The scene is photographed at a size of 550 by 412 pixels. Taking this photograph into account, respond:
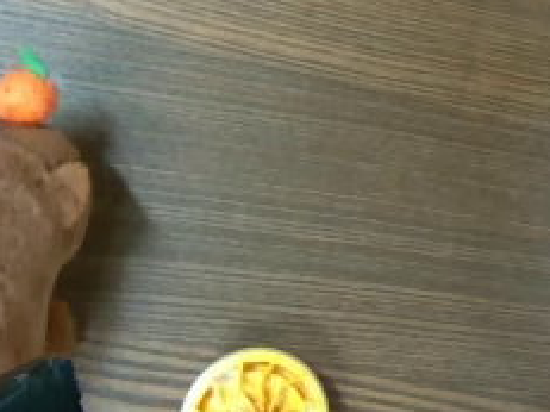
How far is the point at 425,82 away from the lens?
13.22 inches

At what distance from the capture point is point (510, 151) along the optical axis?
333 millimetres

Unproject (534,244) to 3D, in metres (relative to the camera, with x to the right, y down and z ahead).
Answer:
(0.113, 0.018, 0.328)

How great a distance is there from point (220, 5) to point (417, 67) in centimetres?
8.9

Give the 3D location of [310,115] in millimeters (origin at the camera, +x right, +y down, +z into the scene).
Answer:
(16, -38, 331)

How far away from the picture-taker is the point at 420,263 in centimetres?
32.5

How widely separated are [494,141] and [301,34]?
97 mm

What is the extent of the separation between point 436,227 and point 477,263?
0.023 m

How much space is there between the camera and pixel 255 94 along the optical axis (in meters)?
0.331

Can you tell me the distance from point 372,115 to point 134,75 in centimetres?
9.8

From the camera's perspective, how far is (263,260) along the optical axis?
1.057 ft

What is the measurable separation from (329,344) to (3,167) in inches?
5.38

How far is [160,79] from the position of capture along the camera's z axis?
0.330m

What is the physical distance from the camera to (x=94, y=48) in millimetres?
331

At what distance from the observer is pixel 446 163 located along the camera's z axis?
33.1 cm

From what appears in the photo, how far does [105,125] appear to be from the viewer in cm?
32.6

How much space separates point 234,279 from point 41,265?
8.3cm

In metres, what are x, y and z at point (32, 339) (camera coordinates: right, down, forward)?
(-0.069, 0.038, 0.256)
